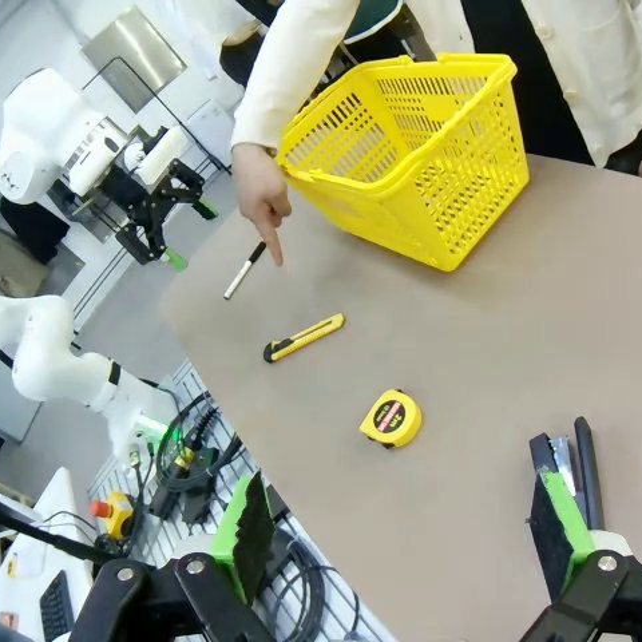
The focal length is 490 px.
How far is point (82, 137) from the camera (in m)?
0.455
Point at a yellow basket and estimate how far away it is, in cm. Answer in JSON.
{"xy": [396, 119], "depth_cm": 77.6}
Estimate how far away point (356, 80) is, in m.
0.730
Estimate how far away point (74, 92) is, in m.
0.442
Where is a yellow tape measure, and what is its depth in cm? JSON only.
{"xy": [392, 421], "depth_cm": 51.7}
